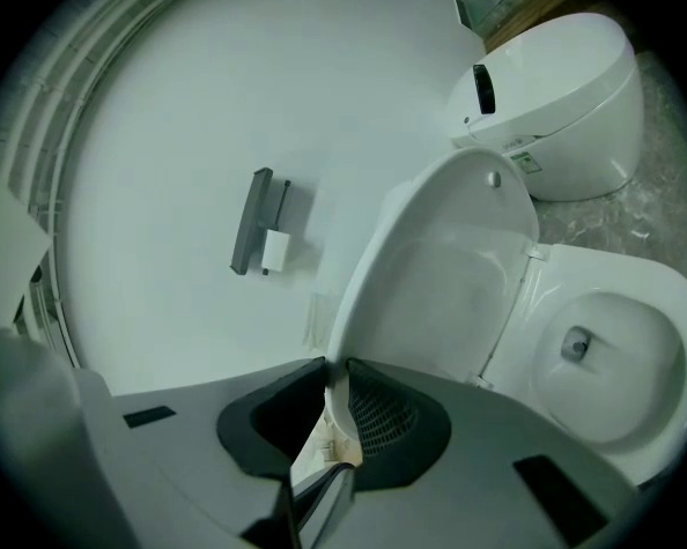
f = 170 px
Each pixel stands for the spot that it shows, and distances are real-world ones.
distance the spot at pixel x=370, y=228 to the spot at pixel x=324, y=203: 6.3 inches.
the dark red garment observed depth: Not in frame.
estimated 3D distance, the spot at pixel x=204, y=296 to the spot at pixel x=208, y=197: 12.6 inches.
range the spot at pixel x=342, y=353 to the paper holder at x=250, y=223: 16.2 inches.
